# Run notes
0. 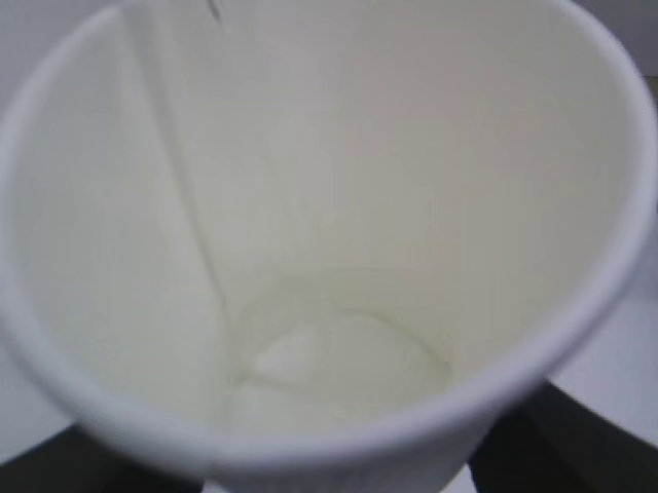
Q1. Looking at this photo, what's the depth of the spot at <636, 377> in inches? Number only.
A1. 10.9

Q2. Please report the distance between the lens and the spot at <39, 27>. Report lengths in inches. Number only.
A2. 20.0

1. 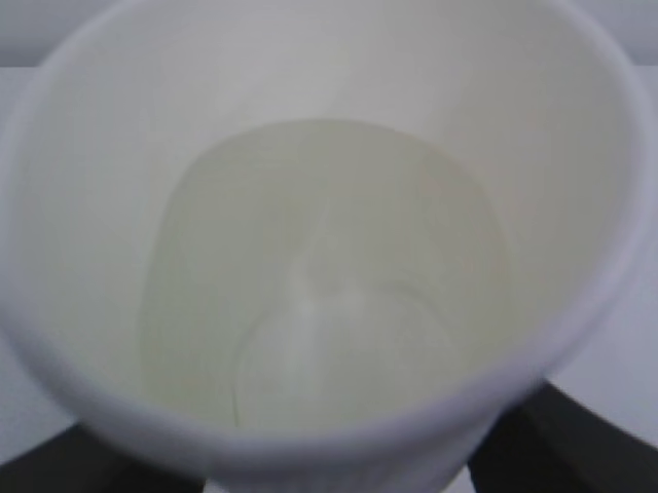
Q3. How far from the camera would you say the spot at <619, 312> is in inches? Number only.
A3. 8.3

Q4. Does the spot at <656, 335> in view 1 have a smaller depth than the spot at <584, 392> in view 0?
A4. Yep

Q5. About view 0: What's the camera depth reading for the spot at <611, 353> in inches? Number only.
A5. 11.4

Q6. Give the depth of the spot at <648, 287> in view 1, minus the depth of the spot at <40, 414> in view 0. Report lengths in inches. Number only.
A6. -3.1

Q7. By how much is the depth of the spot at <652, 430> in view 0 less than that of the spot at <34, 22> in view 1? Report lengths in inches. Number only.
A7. 2.0

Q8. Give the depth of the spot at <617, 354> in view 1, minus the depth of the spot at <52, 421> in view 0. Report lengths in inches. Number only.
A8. -3.9

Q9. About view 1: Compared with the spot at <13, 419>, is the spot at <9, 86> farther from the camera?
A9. Yep

